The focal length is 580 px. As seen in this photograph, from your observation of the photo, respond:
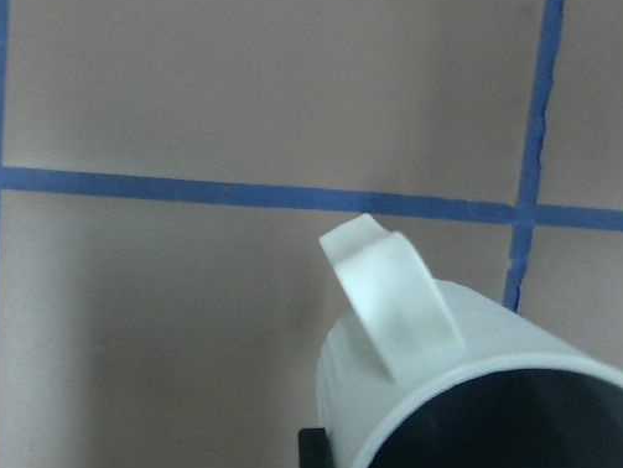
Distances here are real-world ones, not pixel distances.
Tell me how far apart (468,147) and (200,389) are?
16.7cm

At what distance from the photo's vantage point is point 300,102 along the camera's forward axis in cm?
25.4

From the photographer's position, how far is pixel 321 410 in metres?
0.18

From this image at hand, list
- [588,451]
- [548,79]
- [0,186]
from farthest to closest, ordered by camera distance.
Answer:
[548,79], [0,186], [588,451]

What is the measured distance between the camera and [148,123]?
24.8 centimetres

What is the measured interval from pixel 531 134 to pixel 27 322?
0.24m

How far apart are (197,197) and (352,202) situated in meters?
0.07

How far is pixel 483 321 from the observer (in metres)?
0.18

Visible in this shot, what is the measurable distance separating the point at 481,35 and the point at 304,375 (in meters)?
0.17

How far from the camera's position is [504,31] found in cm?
26.0

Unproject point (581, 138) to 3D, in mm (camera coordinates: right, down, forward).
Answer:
(124, -44, 272)

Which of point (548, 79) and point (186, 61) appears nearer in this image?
point (186, 61)

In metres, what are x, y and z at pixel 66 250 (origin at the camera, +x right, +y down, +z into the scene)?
(-0.108, 0.007, 0.251)

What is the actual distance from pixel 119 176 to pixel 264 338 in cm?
9.8

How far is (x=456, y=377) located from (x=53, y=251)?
0.19 meters

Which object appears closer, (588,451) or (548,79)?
(588,451)

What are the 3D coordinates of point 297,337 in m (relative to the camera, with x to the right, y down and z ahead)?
(-0.006, 0.049, 0.270)

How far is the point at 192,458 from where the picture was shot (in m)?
0.27

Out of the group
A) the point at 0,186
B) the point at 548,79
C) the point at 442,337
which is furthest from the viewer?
the point at 548,79

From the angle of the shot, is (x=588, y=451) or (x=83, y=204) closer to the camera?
(x=588, y=451)

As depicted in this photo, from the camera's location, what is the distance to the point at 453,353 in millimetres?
144

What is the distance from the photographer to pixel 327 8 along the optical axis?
250 mm

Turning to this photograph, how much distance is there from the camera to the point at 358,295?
0.469 feet
